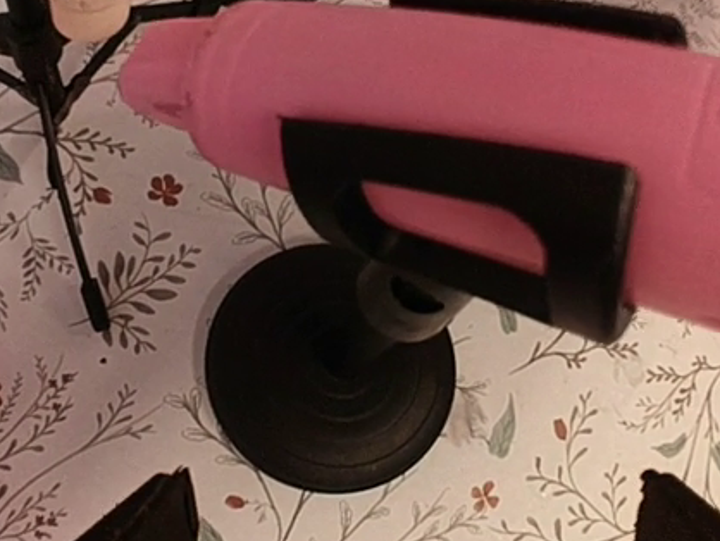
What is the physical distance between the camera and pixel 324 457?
0.24 metres

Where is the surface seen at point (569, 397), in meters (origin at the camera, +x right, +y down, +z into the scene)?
(0.107, 0.068, 0.288)

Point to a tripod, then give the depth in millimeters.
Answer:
(45,104), 217 millimeters

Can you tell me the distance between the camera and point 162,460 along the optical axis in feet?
0.77

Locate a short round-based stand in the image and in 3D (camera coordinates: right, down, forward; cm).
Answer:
(328, 369), at (-1.4, 4.2, 24.6)

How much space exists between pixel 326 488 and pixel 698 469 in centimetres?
21.9

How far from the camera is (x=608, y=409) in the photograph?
0.957 ft

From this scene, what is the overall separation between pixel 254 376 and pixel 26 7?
173mm

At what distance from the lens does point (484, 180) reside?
2.42 inches

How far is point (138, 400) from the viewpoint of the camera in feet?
0.78

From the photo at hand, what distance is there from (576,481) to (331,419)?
133 mm

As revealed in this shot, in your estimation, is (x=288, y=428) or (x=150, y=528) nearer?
(x=150, y=528)

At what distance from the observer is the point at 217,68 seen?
8.6cm

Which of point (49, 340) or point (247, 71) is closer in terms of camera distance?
point (247, 71)

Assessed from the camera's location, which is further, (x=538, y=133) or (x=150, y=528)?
(x=150, y=528)

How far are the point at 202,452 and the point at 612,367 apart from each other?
215mm

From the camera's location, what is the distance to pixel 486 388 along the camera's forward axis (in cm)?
28.0

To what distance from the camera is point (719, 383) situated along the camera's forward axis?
1.035 feet

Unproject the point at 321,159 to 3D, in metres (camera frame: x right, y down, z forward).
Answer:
(-0.005, -0.014, 0.075)
